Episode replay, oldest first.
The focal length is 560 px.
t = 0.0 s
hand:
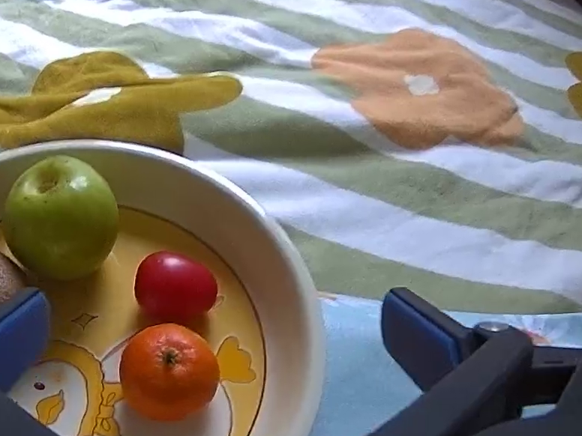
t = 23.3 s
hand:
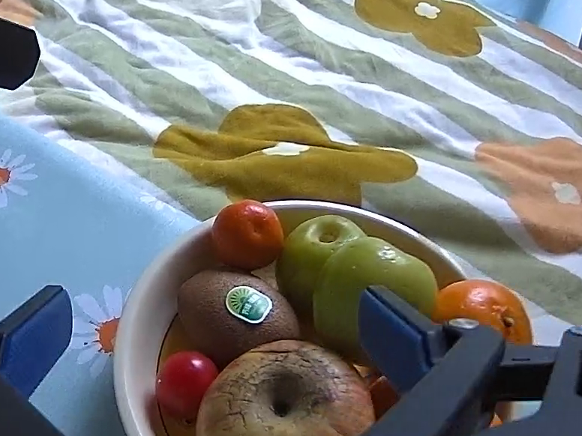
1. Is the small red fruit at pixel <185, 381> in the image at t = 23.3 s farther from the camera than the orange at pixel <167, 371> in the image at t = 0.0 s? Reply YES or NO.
YES.
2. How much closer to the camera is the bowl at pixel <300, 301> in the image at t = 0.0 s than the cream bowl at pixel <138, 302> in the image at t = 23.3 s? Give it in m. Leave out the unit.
0.036
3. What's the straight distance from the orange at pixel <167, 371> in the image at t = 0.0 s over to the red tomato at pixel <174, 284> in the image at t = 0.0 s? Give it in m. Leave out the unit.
0.042
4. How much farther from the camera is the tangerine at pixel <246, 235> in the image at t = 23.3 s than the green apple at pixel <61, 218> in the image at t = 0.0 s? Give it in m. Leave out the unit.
0.055
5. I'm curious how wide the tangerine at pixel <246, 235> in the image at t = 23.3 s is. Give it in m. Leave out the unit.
0.036
